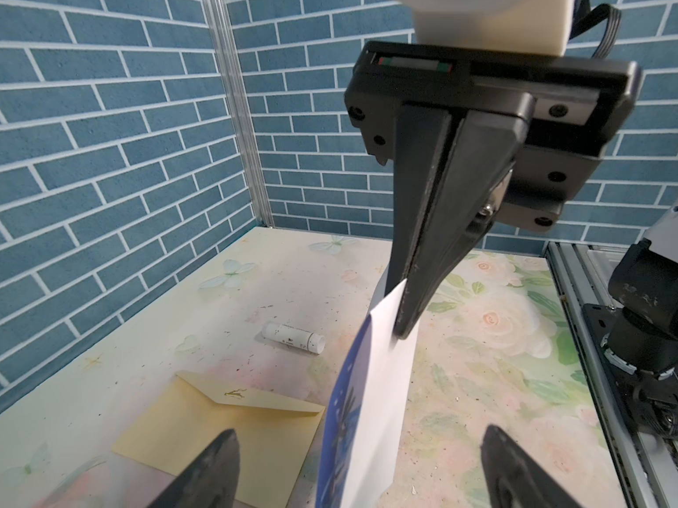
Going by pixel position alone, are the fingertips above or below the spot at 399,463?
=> Above
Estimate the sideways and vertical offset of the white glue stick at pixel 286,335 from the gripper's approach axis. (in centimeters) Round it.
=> Left: 10 cm / down: 19 cm
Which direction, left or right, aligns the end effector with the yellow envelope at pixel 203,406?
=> Left
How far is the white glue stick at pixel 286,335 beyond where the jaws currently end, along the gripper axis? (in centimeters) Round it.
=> About 29 cm
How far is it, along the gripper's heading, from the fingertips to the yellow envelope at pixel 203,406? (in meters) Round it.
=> About 0.20 m
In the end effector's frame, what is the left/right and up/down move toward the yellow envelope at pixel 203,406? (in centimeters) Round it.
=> Left: 19 cm / down: 23 cm
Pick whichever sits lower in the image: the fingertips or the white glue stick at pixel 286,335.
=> The fingertips
